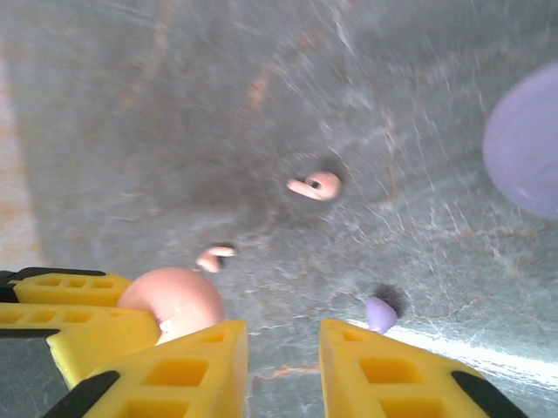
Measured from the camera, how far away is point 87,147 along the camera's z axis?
375mm

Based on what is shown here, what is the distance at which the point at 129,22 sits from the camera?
28.1 cm

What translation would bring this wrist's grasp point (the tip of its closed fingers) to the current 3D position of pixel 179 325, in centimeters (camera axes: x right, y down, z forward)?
(-4.5, 1.6, 5.3)

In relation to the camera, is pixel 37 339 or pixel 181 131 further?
pixel 181 131

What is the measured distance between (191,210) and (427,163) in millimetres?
180

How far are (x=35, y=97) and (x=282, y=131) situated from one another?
1.473 feet

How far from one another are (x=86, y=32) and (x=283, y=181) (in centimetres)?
28.6

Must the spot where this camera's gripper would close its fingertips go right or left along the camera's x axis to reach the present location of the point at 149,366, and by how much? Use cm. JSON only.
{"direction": "left", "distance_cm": 2.6}

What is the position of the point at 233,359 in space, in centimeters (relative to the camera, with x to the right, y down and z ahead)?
(-1.0, 3.2, 7.0)

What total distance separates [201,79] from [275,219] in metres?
0.111

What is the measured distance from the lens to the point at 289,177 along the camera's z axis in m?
0.197

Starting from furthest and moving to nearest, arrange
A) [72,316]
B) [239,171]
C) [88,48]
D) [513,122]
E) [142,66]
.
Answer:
[88,48], [142,66], [239,171], [72,316], [513,122]

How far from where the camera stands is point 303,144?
0.187 m

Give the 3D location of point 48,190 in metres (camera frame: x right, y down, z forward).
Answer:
(-0.341, -0.023, 0.491)

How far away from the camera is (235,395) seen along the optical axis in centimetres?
7.4

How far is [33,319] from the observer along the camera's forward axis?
0.423 feet

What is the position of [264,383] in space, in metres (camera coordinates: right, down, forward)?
(-0.013, 0.125, 0.239)

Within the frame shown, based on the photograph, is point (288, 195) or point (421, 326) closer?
point (421, 326)

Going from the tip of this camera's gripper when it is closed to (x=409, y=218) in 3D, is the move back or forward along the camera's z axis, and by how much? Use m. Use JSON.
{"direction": "forward", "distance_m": 0.062}

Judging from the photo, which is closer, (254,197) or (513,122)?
(513,122)

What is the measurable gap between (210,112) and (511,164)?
7.12 inches

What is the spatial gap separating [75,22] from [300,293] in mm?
360

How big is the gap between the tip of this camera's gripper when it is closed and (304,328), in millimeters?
121

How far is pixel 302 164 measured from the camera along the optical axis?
0.189 meters

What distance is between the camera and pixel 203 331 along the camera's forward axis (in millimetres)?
81

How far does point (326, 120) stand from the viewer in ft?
0.574

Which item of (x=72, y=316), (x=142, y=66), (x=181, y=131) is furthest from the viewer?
(x=142, y=66)
